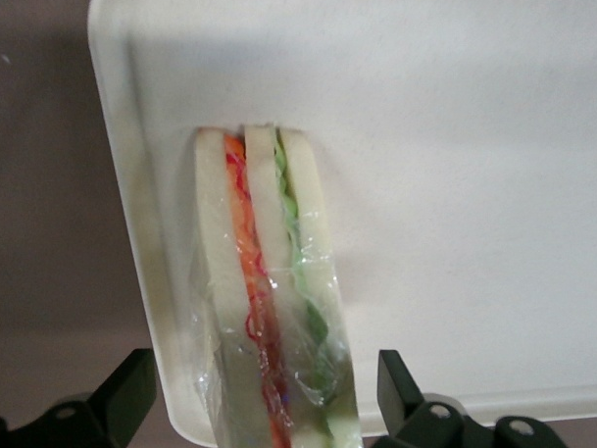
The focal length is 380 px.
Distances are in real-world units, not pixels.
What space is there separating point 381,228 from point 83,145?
5.63 inches

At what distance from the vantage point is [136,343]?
21.3cm

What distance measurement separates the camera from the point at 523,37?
16.2cm

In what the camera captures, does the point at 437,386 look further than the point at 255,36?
Yes

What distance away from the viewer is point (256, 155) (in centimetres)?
16.2

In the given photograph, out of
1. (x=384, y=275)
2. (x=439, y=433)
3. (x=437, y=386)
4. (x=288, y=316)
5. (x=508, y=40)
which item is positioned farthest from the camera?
(x=437, y=386)

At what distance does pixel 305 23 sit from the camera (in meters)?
0.150

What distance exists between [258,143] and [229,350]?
8.5cm

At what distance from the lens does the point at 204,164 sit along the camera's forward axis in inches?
6.21

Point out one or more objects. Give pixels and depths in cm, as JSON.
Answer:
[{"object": "cream tray", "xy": [453, 188], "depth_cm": 18.9}, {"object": "sandwich", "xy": [266, 287], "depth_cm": 14.1}]

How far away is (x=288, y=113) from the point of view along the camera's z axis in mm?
164

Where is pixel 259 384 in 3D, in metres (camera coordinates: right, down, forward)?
(-0.014, 0.056, 0.130)

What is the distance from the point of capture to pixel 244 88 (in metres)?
0.158

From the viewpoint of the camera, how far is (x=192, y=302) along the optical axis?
0.609 ft

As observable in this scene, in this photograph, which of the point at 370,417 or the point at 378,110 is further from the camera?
the point at 370,417

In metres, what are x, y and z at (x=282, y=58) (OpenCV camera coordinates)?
(-0.006, -0.067, 0.154)

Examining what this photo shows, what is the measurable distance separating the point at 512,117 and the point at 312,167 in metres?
0.097
